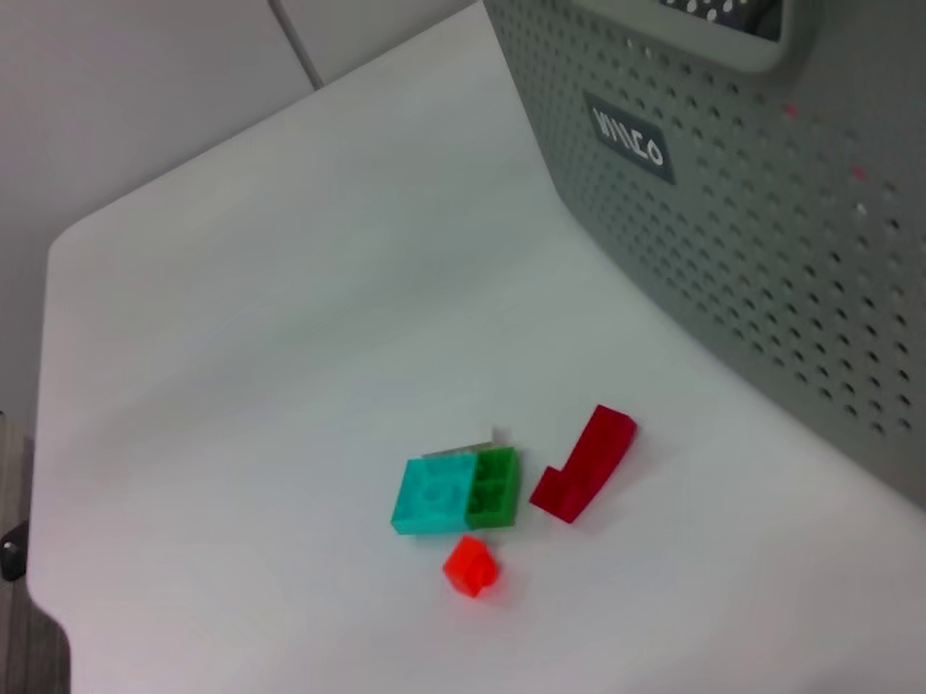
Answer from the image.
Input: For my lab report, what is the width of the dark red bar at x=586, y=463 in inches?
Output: 0.7 in
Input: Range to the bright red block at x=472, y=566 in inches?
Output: 12.3 in
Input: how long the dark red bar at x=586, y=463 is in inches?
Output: 1.9 in
